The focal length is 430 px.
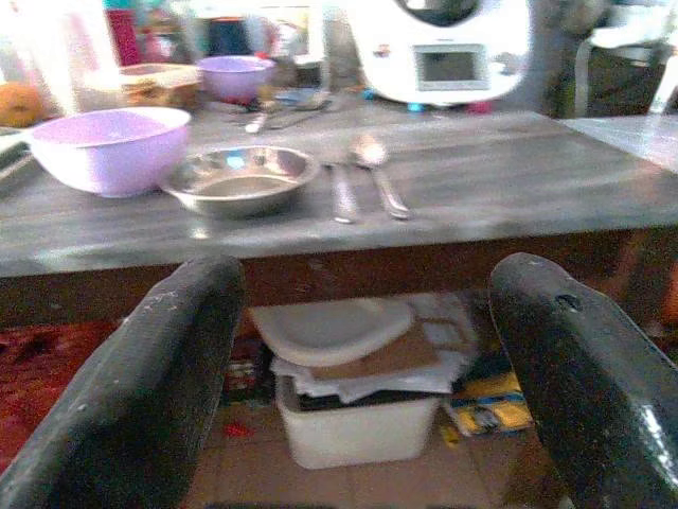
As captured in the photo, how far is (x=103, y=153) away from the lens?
36.6 centimetres

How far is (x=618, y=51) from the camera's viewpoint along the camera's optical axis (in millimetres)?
779

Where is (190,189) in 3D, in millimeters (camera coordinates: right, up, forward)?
(-138, 60, 394)

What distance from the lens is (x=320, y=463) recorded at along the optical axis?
0.940 m

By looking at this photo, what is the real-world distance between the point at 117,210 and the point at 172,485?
38.8 cm

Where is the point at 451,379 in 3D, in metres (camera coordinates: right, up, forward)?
(0.216, -0.243, 0.841)

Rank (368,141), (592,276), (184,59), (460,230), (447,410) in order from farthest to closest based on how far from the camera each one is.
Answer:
1. (447,410)
2. (184,59)
3. (368,141)
4. (592,276)
5. (460,230)

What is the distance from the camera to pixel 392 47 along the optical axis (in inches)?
28.06

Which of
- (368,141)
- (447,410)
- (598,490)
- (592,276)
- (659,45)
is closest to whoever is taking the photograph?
(598,490)

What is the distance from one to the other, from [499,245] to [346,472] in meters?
0.759

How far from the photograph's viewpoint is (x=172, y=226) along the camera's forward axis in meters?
0.372

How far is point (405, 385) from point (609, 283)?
455mm

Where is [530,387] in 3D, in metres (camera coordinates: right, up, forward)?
(0.035, -0.025, 0.080)

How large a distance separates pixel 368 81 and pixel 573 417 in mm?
741

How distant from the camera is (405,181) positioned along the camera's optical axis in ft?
1.482

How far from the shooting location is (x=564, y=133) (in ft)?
1.999

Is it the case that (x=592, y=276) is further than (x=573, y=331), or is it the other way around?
(x=592, y=276)

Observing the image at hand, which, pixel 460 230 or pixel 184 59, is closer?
pixel 460 230

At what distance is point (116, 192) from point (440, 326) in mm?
730

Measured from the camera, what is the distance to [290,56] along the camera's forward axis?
33.38 inches

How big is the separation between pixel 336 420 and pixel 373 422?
77 millimetres

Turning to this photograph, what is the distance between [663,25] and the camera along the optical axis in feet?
2.284

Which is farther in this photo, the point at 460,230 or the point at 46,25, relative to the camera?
the point at 46,25
